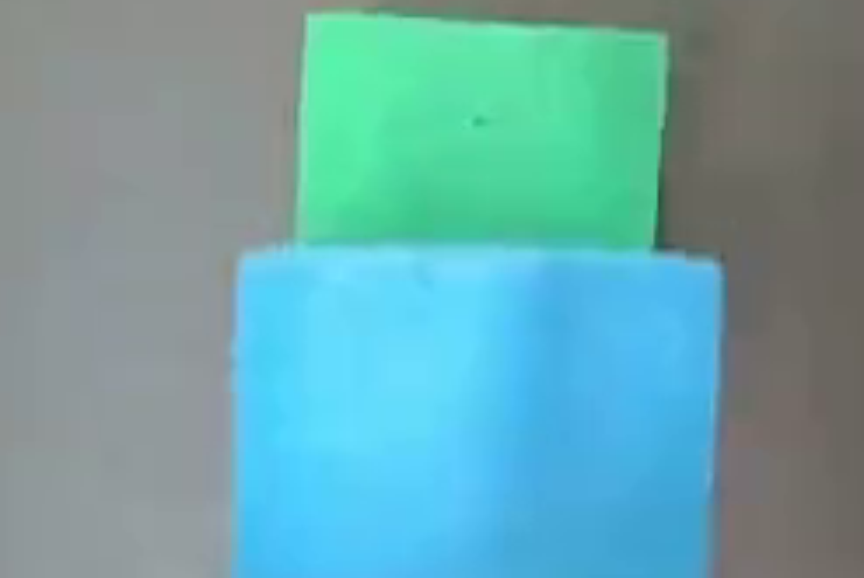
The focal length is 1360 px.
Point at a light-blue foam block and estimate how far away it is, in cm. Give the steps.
Position in the image: (470, 422)
Opposite edges: (237, 481), (713, 487)
Size in pixels = √((713 - 237)² + (487 - 481)²) = 476 px
Physical size ≈ 6.2 cm
Depth = focal length · physical size / size in pixels = 1360 · 6.2 / 476 = 17.7 cm
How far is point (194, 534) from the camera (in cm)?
28.6
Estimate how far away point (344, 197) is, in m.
0.228
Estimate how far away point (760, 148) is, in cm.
28.6
